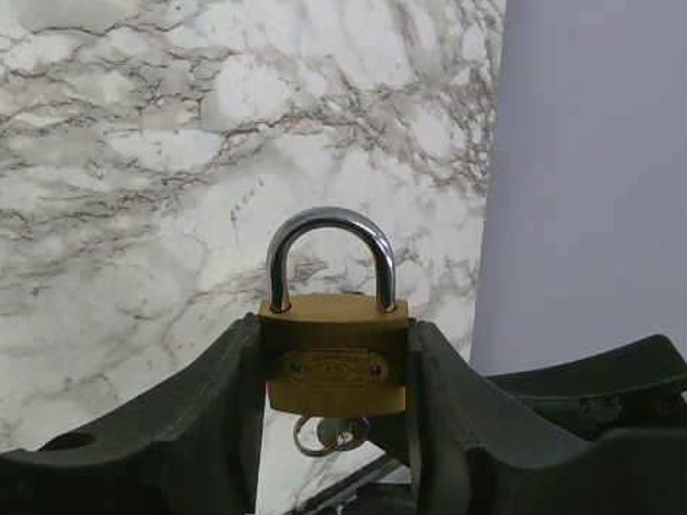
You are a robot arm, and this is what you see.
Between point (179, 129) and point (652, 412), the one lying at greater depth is point (179, 129).
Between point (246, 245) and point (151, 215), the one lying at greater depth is point (246, 245).
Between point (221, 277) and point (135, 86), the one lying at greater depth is point (221, 277).
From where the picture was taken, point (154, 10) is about 0.321 metres away.
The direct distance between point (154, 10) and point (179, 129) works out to 0.066 metres.
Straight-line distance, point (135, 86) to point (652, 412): 0.297 metres.
